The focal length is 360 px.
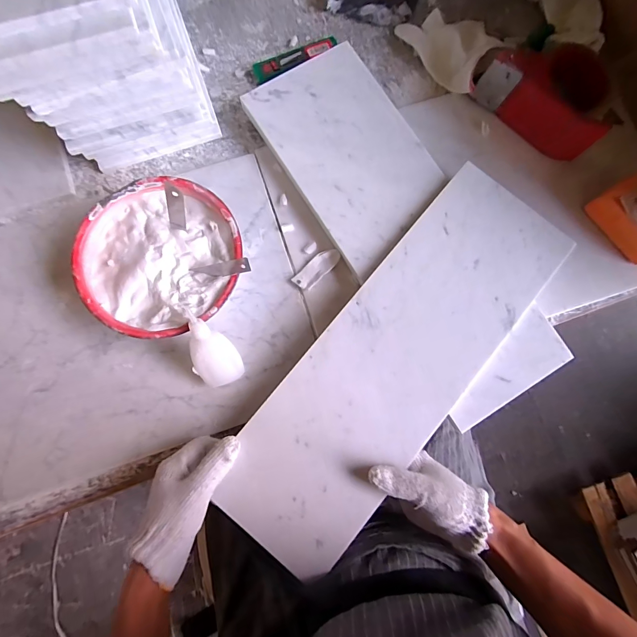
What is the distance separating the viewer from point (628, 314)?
1.208m

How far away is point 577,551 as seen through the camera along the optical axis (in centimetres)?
106.1

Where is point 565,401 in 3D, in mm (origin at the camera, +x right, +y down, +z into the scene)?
(800, 268, 1151)

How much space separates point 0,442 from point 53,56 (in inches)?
14.98

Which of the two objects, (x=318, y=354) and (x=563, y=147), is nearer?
(x=318, y=354)

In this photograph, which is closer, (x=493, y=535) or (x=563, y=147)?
(x=493, y=535)

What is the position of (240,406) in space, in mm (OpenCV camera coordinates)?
(-86, 96, 391)

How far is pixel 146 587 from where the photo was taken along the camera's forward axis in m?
0.300

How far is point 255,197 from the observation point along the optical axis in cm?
42.9

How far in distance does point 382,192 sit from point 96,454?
1.412 ft

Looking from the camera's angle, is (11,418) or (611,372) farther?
(611,372)

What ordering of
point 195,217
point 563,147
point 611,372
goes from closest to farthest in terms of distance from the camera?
point 195,217, point 563,147, point 611,372

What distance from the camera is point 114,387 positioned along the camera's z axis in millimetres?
394

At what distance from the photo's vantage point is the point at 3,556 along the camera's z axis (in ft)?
3.579

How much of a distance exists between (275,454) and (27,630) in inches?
52.83

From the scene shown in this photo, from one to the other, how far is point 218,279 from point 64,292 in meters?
0.189

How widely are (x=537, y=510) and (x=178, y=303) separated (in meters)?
1.264

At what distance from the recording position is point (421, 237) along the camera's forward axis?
393mm

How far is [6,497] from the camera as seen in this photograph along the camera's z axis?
371mm

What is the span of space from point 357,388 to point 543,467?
1.088m

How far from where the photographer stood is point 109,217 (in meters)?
0.380

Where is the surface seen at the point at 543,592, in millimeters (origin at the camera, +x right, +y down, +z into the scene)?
(196, 239, 310)

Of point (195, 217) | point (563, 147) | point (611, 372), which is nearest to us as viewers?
point (195, 217)
